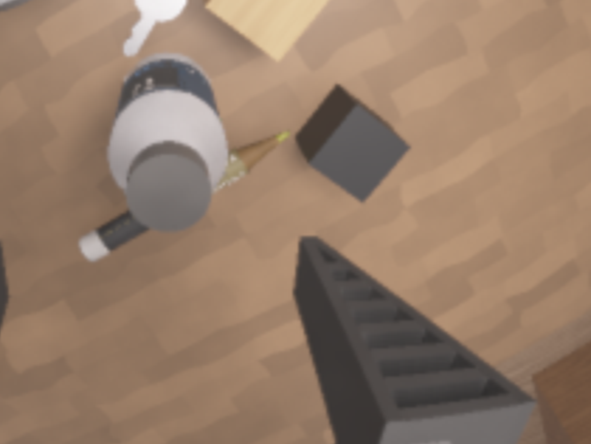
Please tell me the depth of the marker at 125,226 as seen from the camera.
~33.0 cm
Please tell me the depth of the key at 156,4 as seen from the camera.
~28.9 cm
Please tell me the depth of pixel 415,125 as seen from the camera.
~35.1 cm
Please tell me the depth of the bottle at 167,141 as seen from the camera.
~21.9 cm
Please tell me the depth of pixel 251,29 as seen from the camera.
~26.8 cm
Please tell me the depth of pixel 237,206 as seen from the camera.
~35.3 cm
